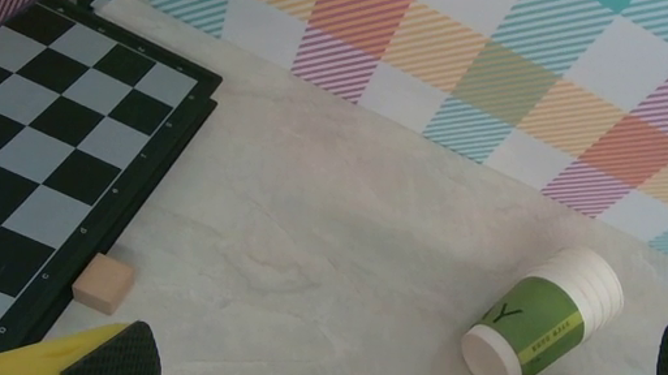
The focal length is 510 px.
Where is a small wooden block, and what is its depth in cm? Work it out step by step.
Pixel: (100, 288)
Edges: (91, 308), (115, 260)
Span in pixels = sqrt((115 - 91)^2 + (308 - 260)^2) = 54 px
True span ≈ 3.9 cm
Distance = focal length * true span / span in pixels = 510 * 3.9 / 54 = 36.8 cm
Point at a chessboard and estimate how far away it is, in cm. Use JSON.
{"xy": [100, 108], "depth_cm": 43.8}
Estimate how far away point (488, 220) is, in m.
0.607
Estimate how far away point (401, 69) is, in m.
0.574
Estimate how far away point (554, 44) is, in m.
0.513
